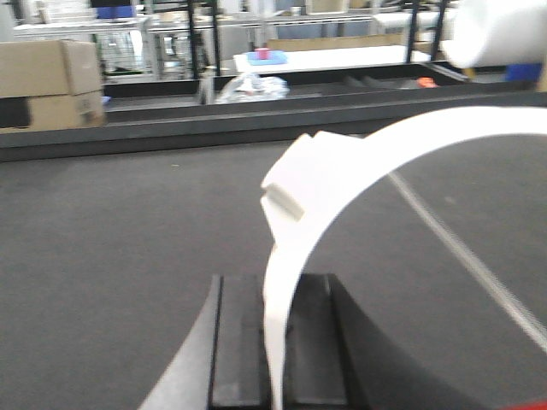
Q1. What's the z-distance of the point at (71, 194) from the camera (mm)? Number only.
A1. 912

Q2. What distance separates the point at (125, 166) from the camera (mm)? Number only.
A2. 1035

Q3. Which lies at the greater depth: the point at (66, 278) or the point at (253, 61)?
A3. point at (253, 61)

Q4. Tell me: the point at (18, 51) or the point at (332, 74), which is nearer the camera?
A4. point at (18, 51)

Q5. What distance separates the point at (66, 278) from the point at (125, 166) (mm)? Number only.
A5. 425

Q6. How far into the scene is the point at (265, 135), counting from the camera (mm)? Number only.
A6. 1100

